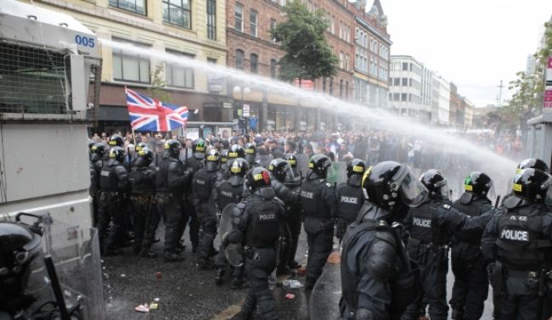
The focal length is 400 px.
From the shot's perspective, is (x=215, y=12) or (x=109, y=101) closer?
(x=109, y=101)

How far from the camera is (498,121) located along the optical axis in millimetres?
59719

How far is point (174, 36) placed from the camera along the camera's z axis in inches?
884

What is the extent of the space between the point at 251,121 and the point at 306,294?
66.2ft

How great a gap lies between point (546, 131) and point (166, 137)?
1169 centimetres

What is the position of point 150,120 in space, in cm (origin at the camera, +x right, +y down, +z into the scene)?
(-356, -111, 1132)

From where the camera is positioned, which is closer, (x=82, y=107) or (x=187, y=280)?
(x=82, y=107)

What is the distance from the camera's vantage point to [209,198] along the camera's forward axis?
22.5 ft

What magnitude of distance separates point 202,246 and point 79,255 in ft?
11.6

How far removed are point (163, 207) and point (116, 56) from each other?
48.2ft

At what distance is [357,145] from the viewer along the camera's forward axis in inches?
695

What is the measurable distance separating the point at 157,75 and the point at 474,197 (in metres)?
17.0

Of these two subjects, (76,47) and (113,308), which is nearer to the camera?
(76,47)

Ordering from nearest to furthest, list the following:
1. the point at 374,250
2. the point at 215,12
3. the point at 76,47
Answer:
the point at 374,250 < the point at 76,47 < the point at 215,12

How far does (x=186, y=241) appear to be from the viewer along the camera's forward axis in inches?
339

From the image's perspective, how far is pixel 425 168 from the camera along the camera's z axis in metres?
17.3

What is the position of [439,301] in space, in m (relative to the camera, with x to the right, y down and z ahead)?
(1.89, 1.64, 4.61)

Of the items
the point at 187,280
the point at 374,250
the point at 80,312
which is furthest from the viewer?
the point at 187,280

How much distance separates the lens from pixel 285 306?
544 centimetres

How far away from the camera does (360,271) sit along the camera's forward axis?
8.30ft

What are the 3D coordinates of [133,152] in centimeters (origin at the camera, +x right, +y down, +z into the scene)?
(-366, -20, 1026)

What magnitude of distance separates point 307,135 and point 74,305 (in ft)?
64.0

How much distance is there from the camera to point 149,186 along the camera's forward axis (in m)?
7.46
